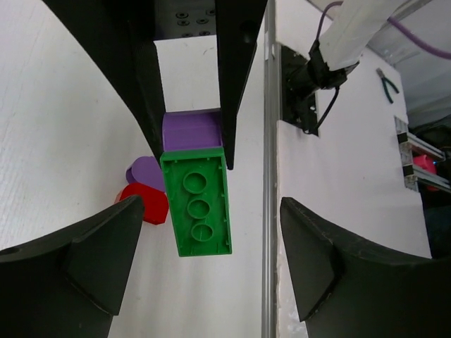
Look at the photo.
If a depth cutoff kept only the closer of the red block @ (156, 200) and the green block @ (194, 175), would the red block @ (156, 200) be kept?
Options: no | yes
no
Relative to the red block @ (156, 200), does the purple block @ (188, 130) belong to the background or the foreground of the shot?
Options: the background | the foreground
the foreground
